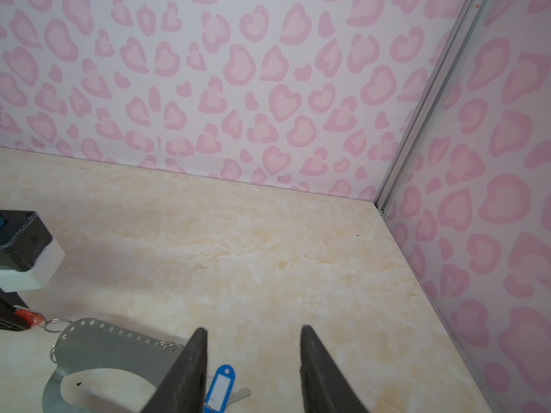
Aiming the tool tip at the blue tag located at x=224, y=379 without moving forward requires 0.030 meters to the left and 0.187 meters down.
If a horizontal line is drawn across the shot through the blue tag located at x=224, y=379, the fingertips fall above it.
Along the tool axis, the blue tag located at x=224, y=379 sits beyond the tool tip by 0.087 meters.
